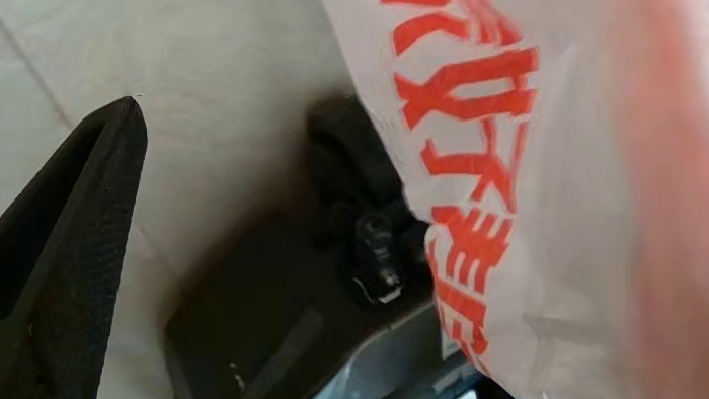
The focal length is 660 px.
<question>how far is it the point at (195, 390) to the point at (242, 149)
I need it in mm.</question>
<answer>208</answer>
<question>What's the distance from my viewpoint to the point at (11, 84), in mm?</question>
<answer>449</answer>
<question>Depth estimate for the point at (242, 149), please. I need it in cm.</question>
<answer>59</answer>
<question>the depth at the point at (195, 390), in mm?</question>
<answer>554</answer>
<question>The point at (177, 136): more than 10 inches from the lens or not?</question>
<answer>yes</answer>
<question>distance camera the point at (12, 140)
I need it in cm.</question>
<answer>48</answer>
